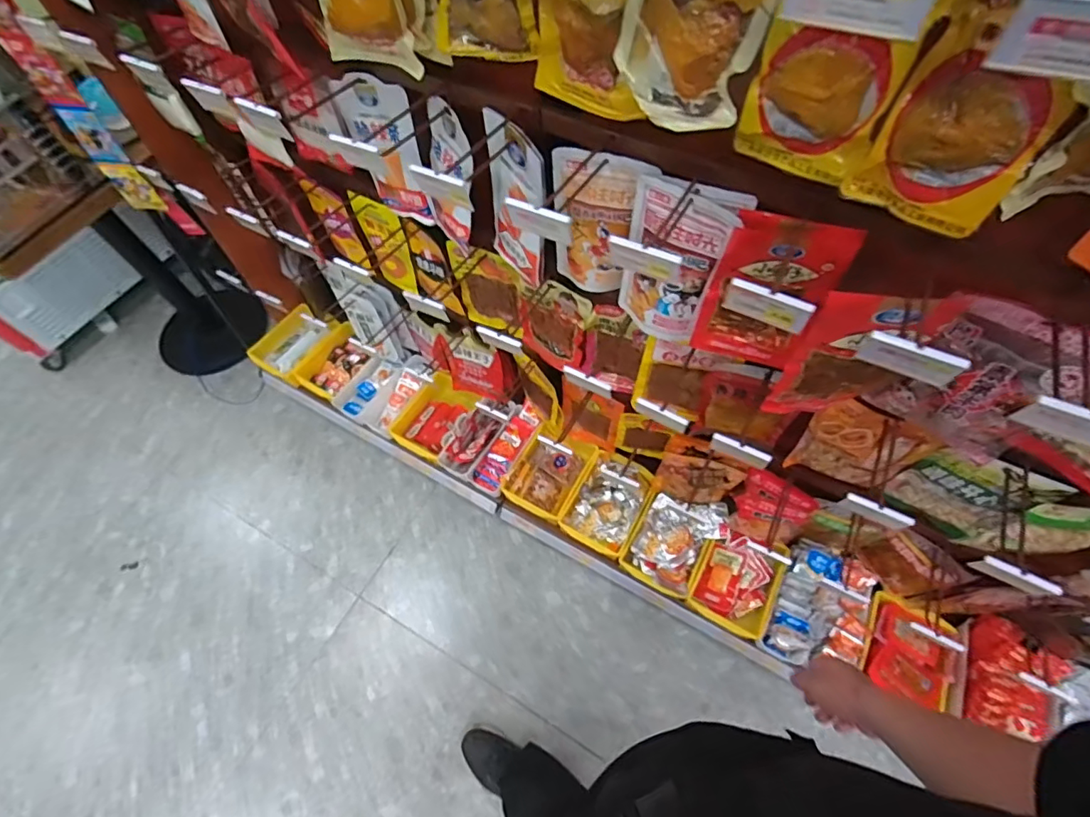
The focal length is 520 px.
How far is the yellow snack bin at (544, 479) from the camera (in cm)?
142.5
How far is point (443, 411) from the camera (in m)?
1.464
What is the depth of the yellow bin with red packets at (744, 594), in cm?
128.0
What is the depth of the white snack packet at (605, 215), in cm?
80.2
